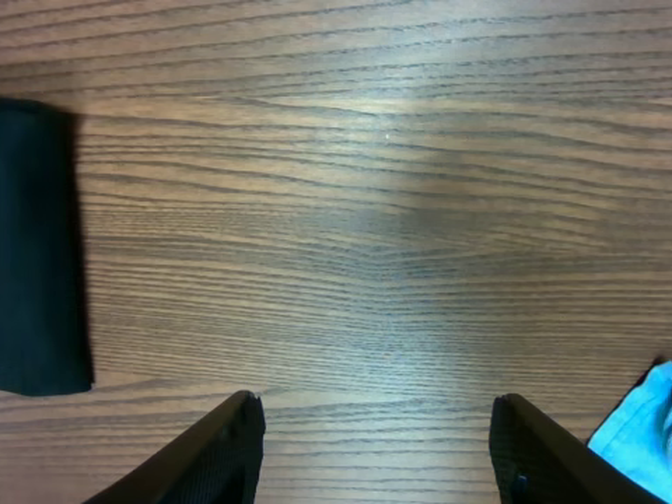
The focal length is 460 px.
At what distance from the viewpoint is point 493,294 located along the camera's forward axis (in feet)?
0.750

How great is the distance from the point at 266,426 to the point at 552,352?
0.571 feet

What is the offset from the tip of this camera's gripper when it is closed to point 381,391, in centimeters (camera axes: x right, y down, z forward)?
(1.9, 4.6, 16.5)

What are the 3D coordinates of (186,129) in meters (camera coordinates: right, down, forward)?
(-0.074, -0.062, 0.235)

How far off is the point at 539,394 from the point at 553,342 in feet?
0.107

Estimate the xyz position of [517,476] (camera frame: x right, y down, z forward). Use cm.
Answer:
(3.2, 4.0, 7.7)

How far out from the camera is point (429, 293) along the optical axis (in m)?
0.236

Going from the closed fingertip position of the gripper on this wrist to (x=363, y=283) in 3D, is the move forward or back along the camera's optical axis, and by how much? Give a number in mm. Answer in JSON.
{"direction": "forward", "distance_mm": 147}

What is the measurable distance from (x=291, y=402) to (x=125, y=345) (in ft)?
0.350

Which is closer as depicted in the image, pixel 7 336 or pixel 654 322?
pixel 654 322

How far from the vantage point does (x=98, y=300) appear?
0.916 feet

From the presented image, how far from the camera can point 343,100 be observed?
0.704 feet

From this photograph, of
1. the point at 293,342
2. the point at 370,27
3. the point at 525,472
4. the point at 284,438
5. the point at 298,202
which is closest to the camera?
the point at 525,472

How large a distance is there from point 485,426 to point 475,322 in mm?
66

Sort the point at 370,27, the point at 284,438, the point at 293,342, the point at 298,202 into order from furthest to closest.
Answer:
1. the point at 284,438
2. the point at 293,342
3. the point at 298,202
4. the point at 370,27

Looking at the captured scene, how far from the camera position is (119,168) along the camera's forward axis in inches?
9.83

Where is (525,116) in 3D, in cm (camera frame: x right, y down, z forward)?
(8.7, -6.2, 20.0)

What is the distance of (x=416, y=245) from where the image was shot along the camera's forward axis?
0.229 metres

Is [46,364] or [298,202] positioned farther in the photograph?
[46,364]

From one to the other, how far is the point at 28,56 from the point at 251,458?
0.246m

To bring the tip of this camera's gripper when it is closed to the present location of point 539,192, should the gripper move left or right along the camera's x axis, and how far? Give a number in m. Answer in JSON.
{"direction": "right", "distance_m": 0.089}

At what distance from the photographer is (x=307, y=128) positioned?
0.222 meters

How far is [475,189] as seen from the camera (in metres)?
0.214

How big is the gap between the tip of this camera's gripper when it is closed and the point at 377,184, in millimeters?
146

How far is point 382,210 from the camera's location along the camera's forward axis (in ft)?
0.745

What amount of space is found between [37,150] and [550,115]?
0.836 ft

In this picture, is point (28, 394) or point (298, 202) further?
point (28, 394)
